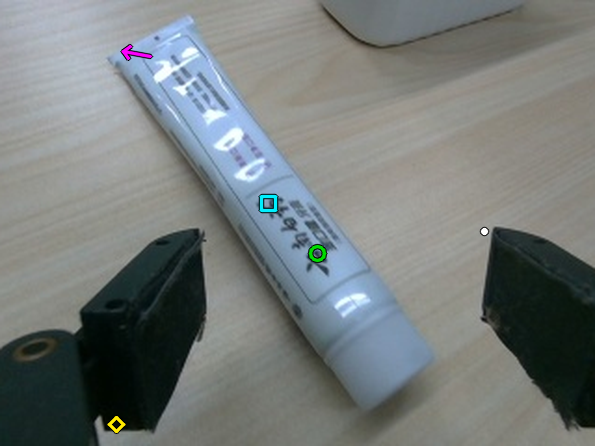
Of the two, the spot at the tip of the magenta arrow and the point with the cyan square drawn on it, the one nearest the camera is the point with the cyan square drawn on it.
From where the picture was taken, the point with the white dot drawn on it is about 6.6 in away.
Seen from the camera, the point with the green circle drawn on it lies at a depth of 4.9 in.
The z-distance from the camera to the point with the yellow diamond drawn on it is 2.7 in.
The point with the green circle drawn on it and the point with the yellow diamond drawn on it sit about 2.8 in from each other.
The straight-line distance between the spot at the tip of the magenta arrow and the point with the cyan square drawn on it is 5.0 in.
